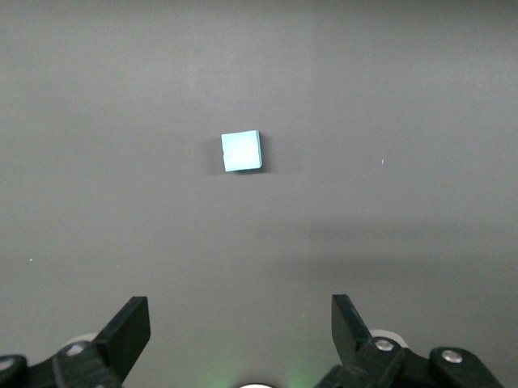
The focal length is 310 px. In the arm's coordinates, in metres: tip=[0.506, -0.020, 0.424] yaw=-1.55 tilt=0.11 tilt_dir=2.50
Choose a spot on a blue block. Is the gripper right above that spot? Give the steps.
Blue block: at (241, 145)
Where the gripper would land: (271, 191)
Gap right in the image ~ -0.046 m
Gap up in the image ~ 0.085 m
Image right, in the arm's axes = (cos(yaw), sin(yaw)) = (cos(-1.55), sin(-1.55)) = (0.021, -1.000)
Image up, in the arm's axes = (-sin(yaw), cos(yaw)) = (1.000, 0.021)
Move = gap right * image right + gap up * image up = -0.046 * (0.021, -1.000) + 0.085 * (1.000, 0.021) = (0.084, 0.048) m
Goal = tip + move = (0.506, -0.020) + (0.084, 0.048) = (0.590, 0.028) m
Length of the move = sqrt(0.084**2 + 0.048**2) = 0.097 m
Lined up (within 0.02 m)? 0.097 >= 0.02, so no
